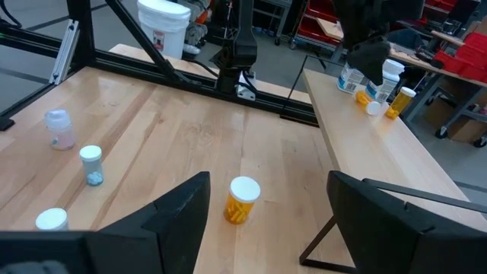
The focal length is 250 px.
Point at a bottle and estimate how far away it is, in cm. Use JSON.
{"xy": [56, 118], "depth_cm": 37.4}
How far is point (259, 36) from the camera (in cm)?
441.0
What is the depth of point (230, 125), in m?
0.583
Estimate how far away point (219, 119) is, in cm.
59.1
